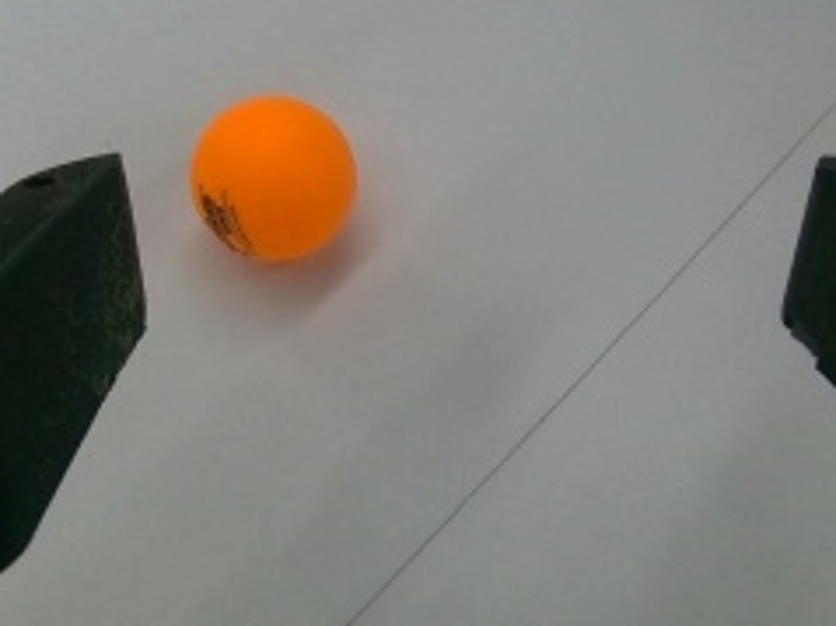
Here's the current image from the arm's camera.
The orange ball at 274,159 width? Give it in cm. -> 3.8 cm
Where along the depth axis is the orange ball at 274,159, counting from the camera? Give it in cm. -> 17.0 cm
